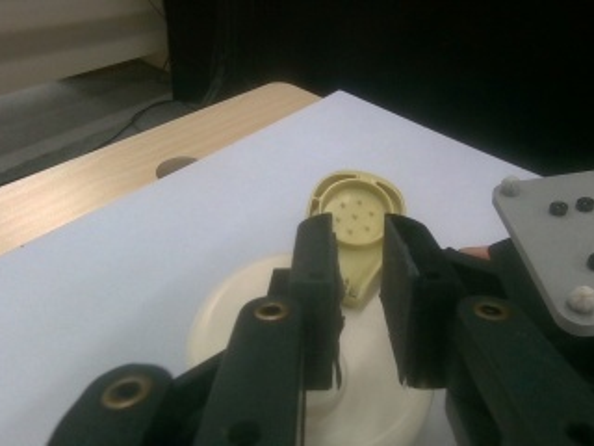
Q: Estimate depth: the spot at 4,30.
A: ~115 cm
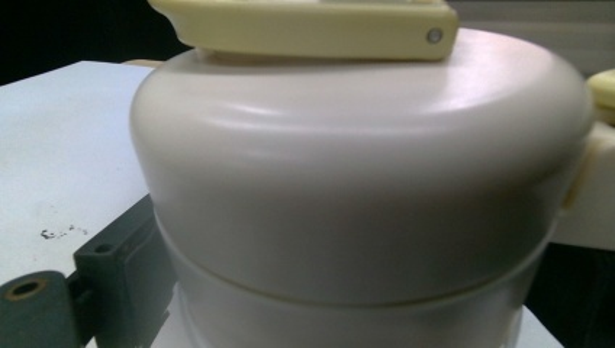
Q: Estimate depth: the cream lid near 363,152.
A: ~4 cm
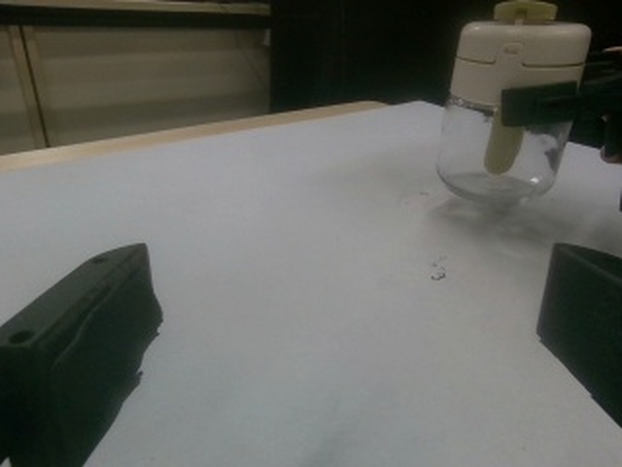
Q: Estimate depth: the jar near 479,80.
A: ~27 cm
